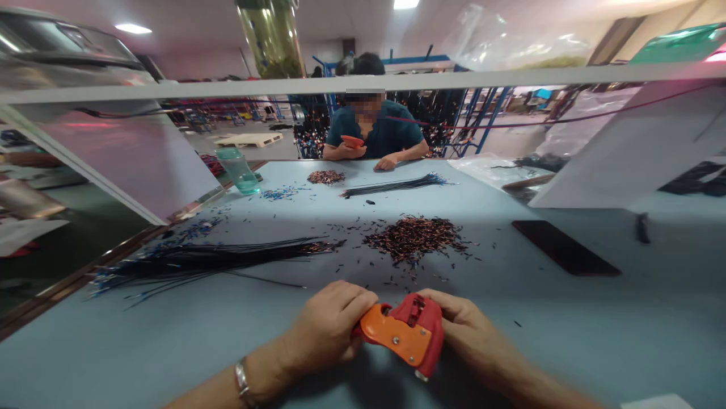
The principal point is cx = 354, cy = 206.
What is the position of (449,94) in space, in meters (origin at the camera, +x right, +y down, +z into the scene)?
(0.893, -1.386, 1.675)

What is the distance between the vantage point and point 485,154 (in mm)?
821

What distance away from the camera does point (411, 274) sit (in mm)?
321

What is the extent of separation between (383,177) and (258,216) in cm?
46.3

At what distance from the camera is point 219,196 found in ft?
2.00

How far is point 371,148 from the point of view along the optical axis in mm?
891

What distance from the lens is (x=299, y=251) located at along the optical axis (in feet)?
1.21

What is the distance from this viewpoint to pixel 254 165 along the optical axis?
866 millimetres

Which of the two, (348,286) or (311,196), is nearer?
(348,286)

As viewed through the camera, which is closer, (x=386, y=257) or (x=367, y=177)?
(x=386, y=257)

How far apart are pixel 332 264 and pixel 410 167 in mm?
642

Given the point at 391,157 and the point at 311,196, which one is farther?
the point at 391,157

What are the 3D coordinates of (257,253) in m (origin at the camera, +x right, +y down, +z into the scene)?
(-0.203, 0.129, 0.371)

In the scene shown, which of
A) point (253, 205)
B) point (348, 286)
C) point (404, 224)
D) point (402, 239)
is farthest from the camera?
point (253, 205)

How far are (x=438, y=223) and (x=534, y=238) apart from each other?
0.638ft

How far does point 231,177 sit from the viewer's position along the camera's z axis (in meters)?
0.56

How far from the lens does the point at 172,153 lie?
18.23 inches

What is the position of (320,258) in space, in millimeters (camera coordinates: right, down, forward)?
(-69, 136, 356)

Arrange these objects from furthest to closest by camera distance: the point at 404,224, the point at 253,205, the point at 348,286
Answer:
1. the point at 253,205
2. the point at 404,224
3. the point at 348,286

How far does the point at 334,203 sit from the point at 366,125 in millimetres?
571

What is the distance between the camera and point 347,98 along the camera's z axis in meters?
0.80

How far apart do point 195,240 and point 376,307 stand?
45.4cm

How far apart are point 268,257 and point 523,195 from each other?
0.71 m
